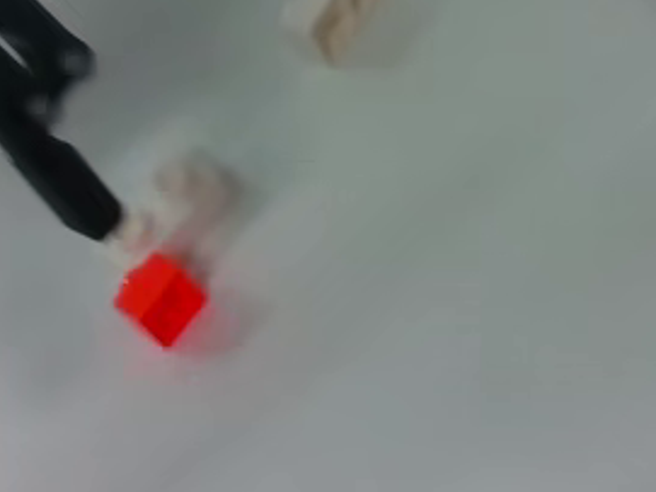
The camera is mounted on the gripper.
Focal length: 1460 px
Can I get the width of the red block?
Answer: Roughly 0.7 in.
